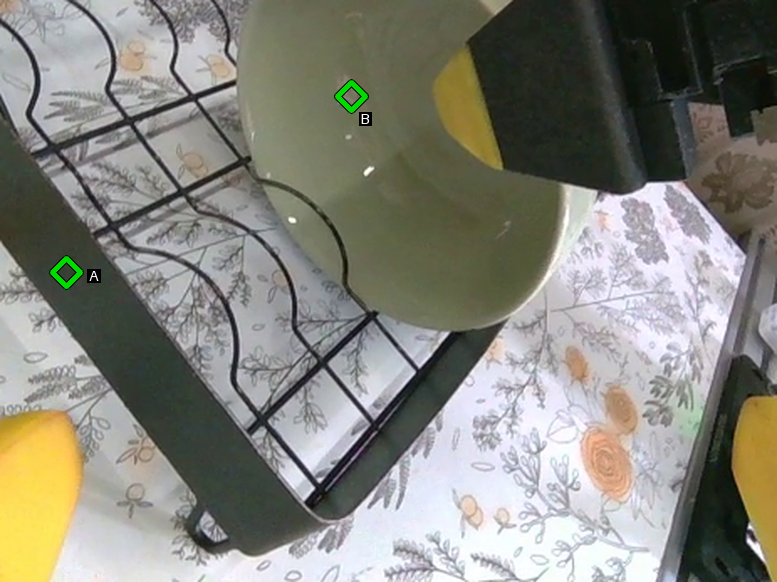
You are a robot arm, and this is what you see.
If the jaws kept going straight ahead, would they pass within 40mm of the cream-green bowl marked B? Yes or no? Yes.
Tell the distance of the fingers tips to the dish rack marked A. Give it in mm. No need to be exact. 136
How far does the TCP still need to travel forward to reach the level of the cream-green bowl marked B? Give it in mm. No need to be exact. 204
